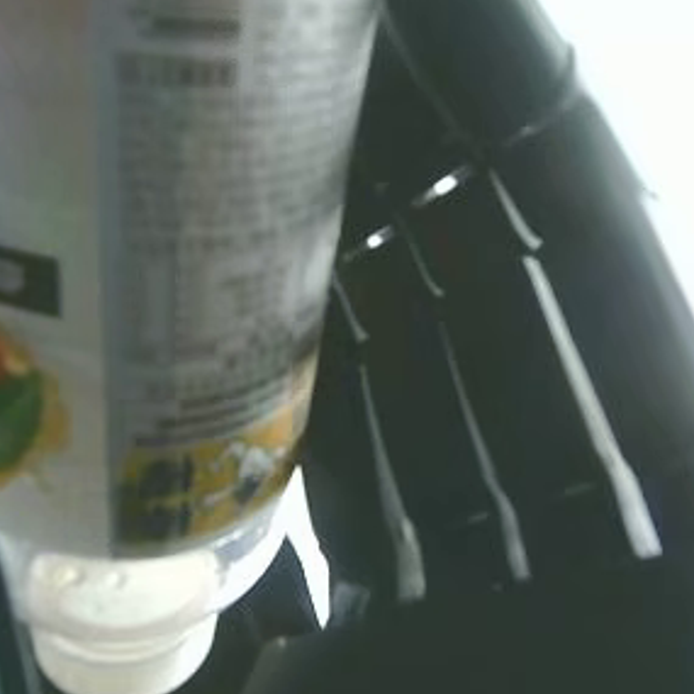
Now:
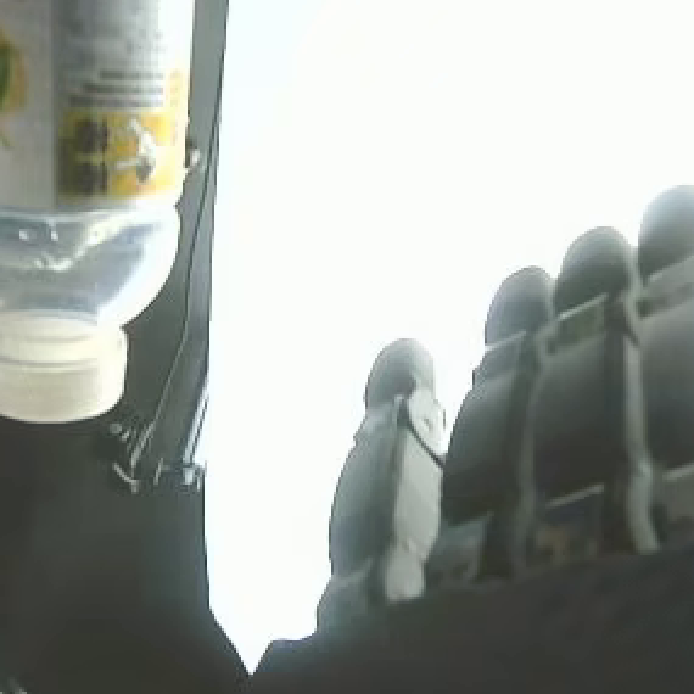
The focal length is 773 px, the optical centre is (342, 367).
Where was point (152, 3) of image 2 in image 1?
moved
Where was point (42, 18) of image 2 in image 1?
moved
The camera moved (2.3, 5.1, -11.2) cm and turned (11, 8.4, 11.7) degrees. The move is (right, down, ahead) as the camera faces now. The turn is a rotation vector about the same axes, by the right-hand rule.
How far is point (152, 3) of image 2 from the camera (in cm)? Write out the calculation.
In image 1: it moved, so can't triangulate
Depth by eye: about 14.9 cm
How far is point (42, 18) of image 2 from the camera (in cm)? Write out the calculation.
In image 1: it moved, so can't triangulate
Depth by eye: about 13.9 cm
